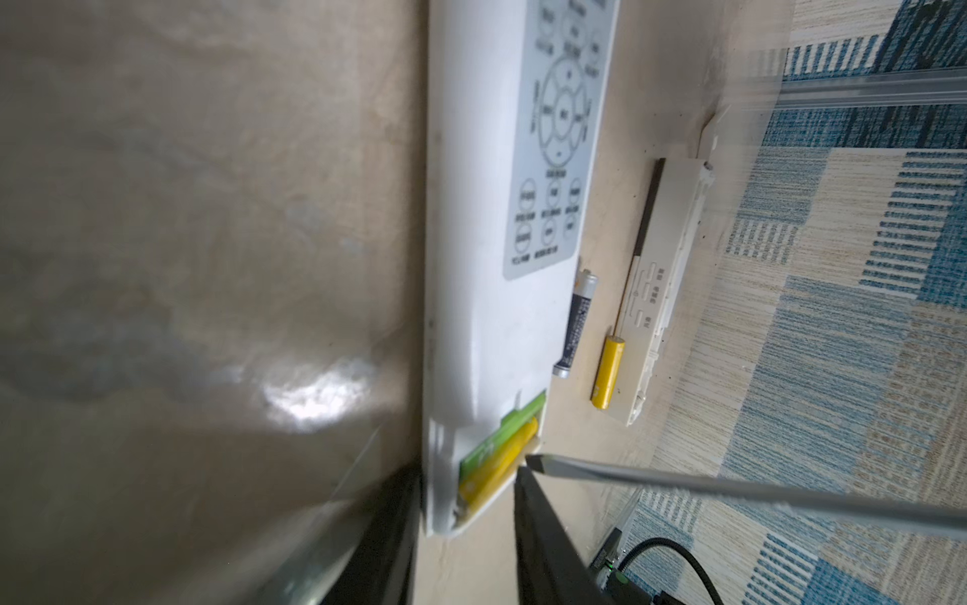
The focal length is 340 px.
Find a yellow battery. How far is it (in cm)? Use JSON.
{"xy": [612, 354], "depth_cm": 20.0}
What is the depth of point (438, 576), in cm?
12.6
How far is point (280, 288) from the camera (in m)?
0.056
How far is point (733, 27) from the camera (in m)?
0.235
